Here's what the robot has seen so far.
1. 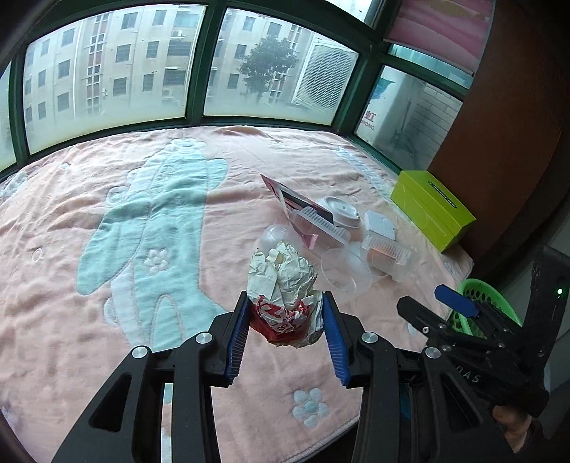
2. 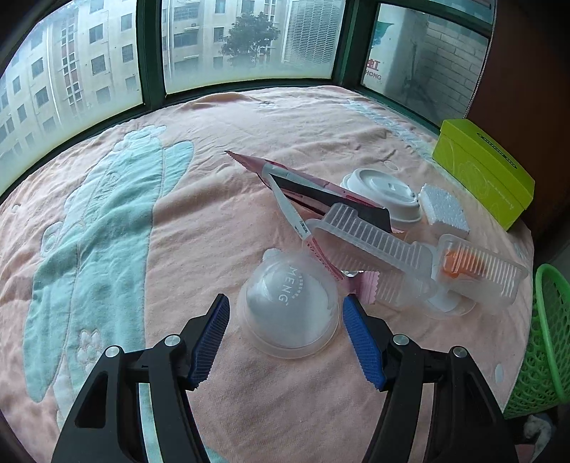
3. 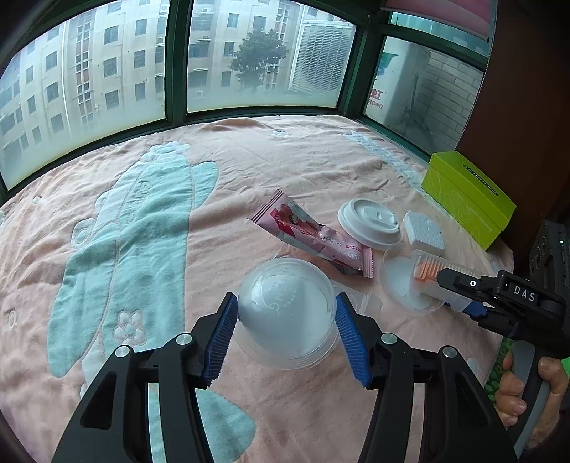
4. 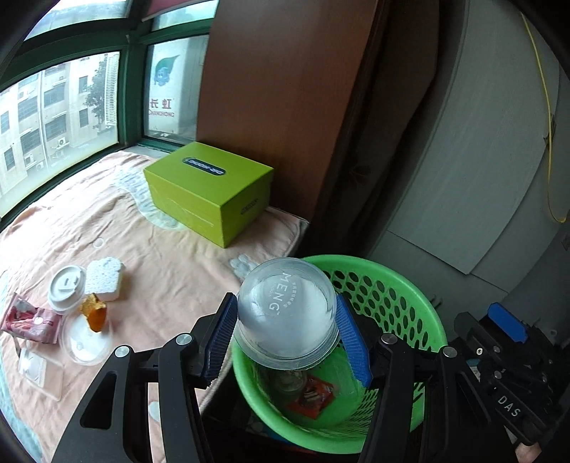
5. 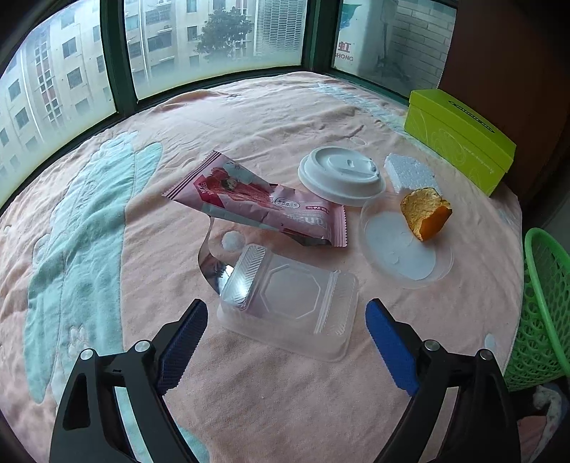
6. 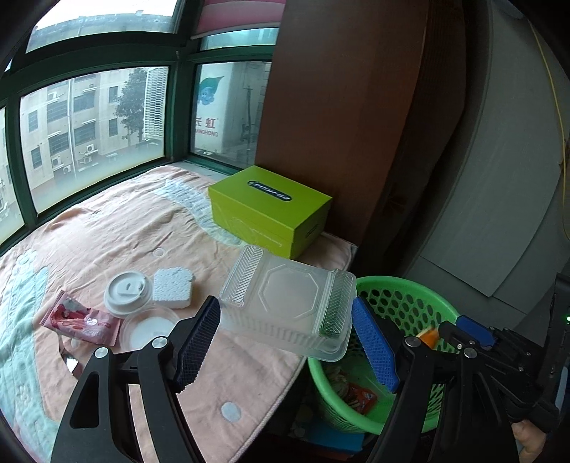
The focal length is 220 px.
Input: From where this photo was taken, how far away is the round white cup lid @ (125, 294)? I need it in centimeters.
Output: 25.5
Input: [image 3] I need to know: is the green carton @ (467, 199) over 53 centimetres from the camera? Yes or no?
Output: no
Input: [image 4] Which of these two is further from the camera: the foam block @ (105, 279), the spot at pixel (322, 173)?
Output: spot at pixel (322, 173)
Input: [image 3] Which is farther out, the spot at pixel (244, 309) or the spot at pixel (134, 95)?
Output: spot at pixel (134, 95)
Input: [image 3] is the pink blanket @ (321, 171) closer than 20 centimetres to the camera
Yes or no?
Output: no
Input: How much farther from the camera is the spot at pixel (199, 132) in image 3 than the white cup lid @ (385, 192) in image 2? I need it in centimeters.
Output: 22.9
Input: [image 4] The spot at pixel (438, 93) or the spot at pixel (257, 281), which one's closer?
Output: spot at pixel (257, 281)
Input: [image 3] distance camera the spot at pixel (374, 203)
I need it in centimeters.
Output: 28.6
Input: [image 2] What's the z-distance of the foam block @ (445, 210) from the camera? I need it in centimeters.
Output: 19.0
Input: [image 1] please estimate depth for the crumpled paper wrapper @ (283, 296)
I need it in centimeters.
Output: 10.8
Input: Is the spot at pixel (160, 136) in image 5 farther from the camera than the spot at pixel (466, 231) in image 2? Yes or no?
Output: yes
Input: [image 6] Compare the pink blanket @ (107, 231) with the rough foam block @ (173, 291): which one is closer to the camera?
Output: rough foam block
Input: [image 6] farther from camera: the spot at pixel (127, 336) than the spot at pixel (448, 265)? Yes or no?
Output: no
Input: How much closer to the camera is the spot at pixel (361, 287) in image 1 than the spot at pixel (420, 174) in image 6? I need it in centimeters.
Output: 29.6
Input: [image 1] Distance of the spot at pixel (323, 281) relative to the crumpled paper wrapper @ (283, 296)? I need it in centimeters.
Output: 18.2
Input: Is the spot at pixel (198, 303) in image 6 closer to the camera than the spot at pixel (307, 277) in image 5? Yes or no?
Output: no
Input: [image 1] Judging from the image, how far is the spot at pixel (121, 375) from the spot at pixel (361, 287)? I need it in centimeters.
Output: 29.1
